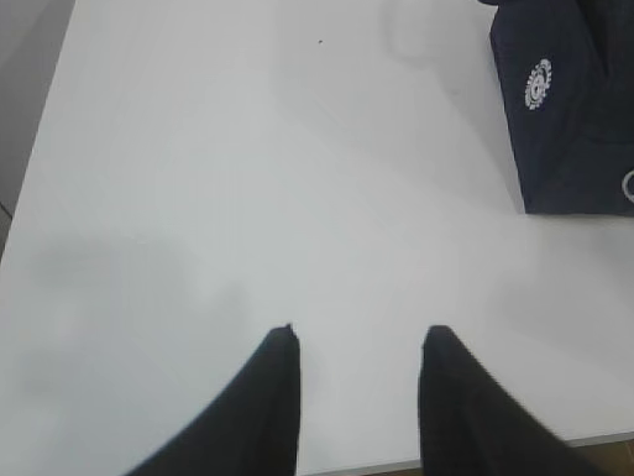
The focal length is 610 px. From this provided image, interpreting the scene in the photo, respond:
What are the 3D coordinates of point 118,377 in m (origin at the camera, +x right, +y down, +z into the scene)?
(-0.127, 0.089, 0.403)

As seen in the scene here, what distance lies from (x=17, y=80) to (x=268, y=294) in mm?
562

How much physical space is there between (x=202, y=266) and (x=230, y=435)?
1.211 ft

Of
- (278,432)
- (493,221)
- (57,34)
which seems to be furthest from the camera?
(57,34)

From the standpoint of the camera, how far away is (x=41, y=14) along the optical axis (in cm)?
73.9

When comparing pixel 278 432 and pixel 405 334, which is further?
pixel 405 334

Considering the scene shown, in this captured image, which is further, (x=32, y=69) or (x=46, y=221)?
(x=32, y=69)

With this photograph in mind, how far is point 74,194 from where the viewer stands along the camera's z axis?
493 millimetres

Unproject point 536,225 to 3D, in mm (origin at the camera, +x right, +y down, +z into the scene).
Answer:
(159, -9, 434)

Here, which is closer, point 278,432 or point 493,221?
point 278,432

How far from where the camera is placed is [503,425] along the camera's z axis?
0.083 metres

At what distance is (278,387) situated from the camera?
0.309ft

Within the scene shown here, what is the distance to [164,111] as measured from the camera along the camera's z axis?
53.7 cm

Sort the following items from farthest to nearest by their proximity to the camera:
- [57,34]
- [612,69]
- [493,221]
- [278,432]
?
[57,34]
[493,221]
[612,69]
[278,432]

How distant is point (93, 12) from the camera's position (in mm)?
627

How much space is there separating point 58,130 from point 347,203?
0.265 m

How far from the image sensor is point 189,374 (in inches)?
15.76

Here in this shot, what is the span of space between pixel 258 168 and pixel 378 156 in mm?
97

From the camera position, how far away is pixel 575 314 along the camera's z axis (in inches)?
15.51

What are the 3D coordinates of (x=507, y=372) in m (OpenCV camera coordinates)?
(0.118, 0.084, 0.378)

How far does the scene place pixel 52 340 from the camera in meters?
0.423

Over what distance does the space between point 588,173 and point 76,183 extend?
15.26 inches

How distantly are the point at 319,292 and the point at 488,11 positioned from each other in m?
0.339
